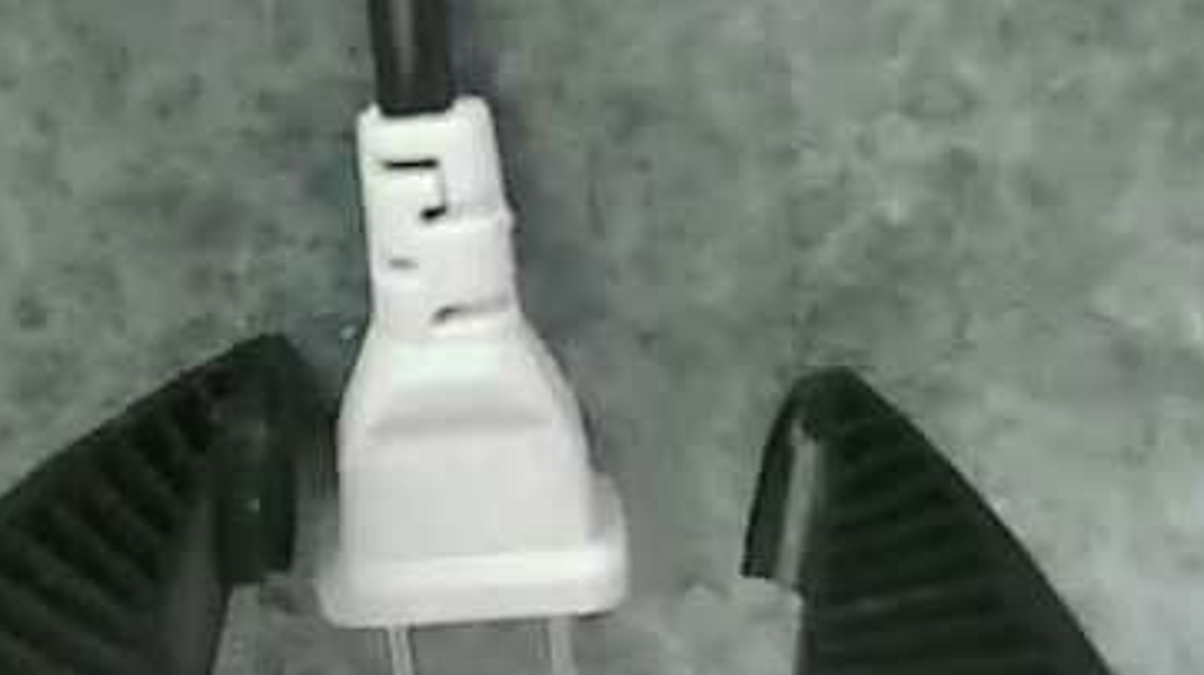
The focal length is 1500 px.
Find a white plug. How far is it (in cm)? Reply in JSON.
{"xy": [477, 510], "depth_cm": 11.1}
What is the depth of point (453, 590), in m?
0.11
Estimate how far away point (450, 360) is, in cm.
10.6
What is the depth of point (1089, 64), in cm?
10.9
